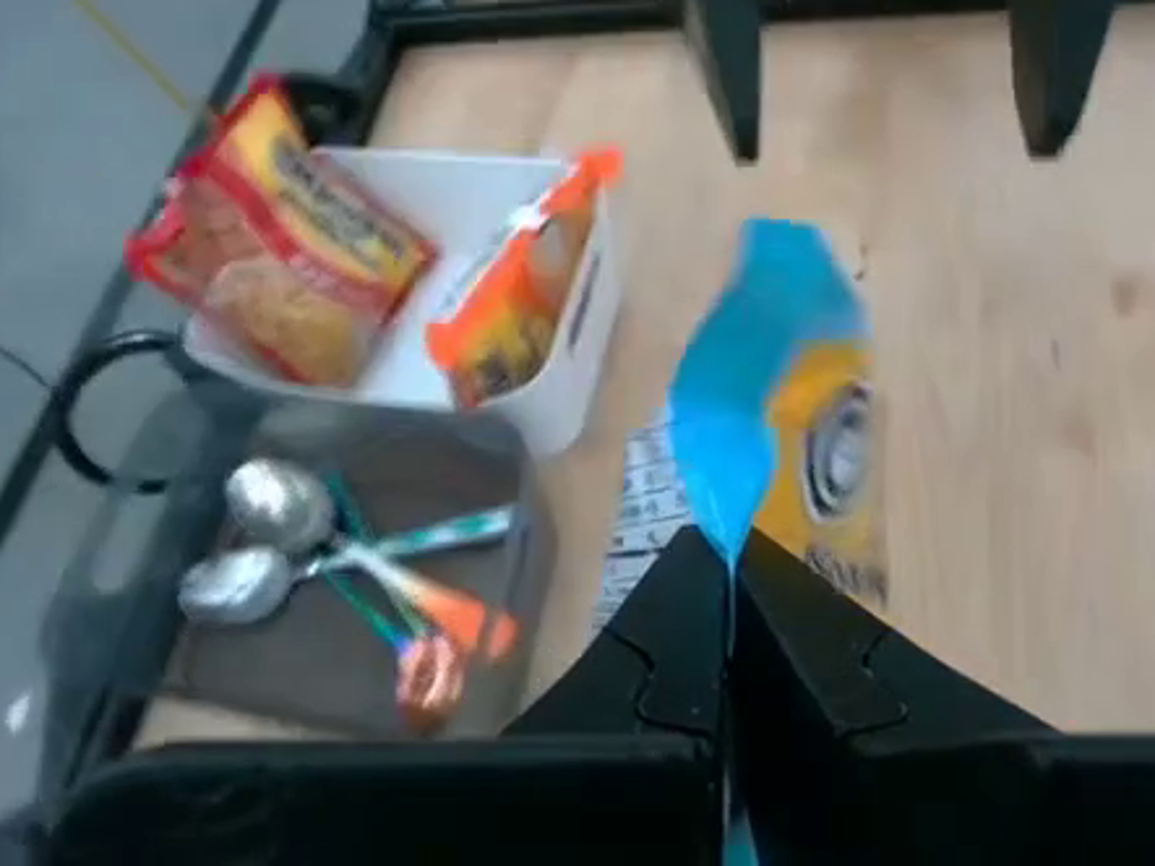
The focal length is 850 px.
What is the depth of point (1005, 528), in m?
0.38
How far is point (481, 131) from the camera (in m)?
0.57
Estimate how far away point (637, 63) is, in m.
0.57
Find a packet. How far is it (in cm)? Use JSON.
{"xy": [272, 249], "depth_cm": 41.9}
